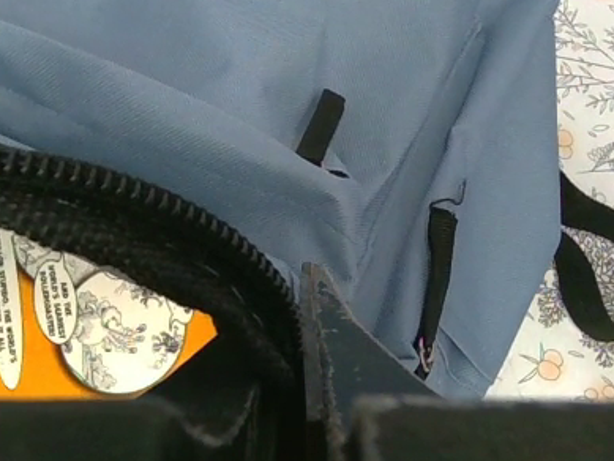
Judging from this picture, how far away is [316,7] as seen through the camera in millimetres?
289

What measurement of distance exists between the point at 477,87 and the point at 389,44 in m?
0.043

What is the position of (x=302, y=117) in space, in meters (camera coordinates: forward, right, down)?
(0.271, -0.002, -0.045)

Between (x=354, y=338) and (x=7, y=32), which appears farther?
(x=7, y=32)

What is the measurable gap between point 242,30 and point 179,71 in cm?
3.2

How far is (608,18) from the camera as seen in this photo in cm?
38.0

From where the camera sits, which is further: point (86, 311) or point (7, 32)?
point (86, 311)

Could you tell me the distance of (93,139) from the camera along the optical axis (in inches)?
9.60

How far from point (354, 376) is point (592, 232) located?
0.291 meters

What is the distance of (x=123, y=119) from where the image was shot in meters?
0.239

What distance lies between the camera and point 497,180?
289 millimetres

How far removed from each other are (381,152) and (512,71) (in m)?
0.073

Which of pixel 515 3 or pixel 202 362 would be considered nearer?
pixel 202 362

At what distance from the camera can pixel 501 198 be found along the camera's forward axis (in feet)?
0.949

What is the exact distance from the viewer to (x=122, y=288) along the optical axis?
27.8 cm

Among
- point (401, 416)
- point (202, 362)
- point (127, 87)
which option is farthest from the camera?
point (127, 87)

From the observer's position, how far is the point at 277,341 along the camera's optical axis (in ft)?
0.320

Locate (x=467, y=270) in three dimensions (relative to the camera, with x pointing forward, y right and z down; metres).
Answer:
(0.284, 0.066, 0.016)

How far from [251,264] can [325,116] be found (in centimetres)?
18.3

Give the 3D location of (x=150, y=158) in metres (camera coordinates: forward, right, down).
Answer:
(0.240, -0.055, -0.025)

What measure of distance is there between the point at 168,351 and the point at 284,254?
0.225 feet

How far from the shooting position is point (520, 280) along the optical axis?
28.8 cm

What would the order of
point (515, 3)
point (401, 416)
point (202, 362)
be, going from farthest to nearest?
point (515, 3), point (202, 362), point (401, 416)
